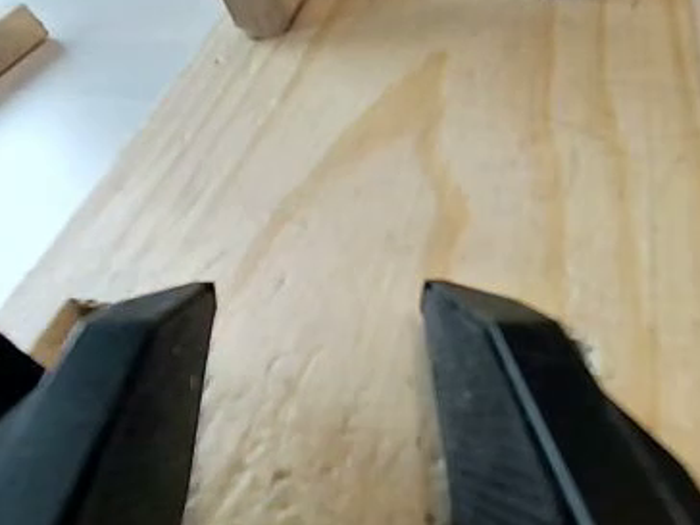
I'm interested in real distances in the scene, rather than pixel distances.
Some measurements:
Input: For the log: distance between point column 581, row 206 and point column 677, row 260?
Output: 0.020 meters.
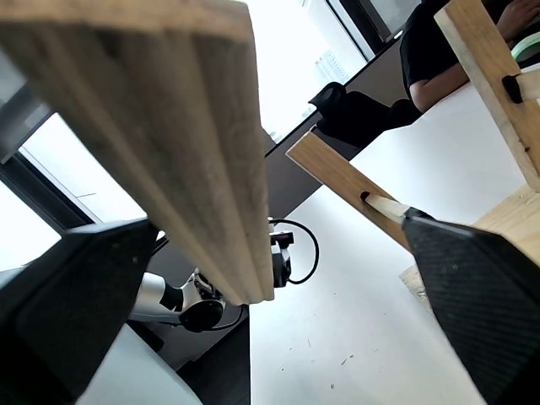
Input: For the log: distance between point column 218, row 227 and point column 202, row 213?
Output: 0.009 meters.
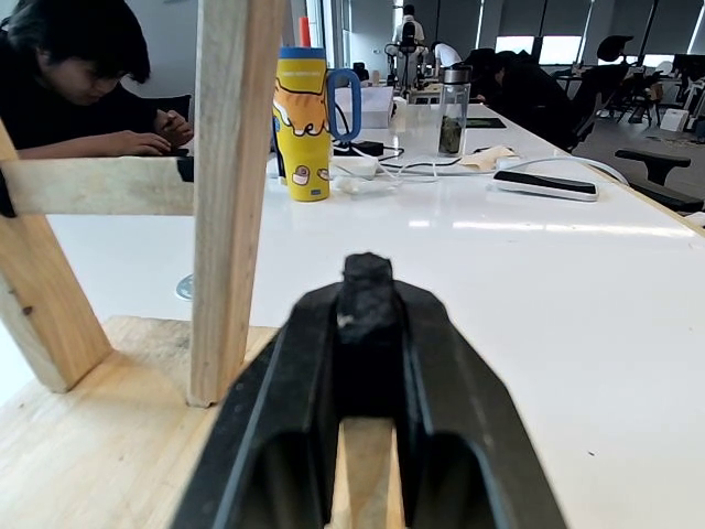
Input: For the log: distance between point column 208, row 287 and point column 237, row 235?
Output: 0.030 meters.
